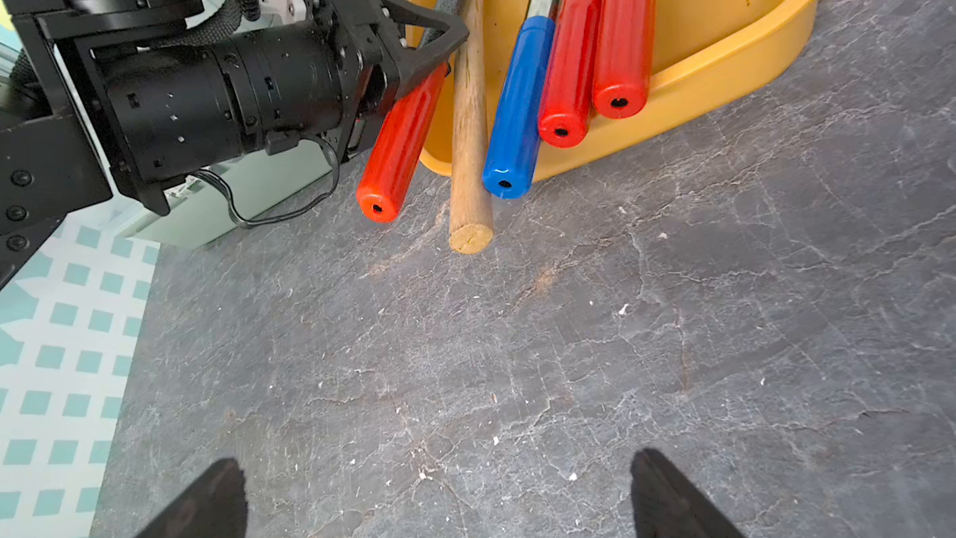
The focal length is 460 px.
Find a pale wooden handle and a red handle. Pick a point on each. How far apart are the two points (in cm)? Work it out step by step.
Pale wooden handle: at (468, 205), depth ≈ 23.7 cm
Red handle: at (392, 162), depth ≈ 23.1 cm
Difference in the image plane ≈ 4.4 cm
Depth difference = 23.7 - 23.1 = 0.6 cm
Distance = √(difference in the image plane² + depth difference²) = √(4.4² + 0.6²) = 4.4 cm
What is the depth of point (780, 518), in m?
0.206
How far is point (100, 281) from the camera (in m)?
0.750
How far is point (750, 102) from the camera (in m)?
0.266
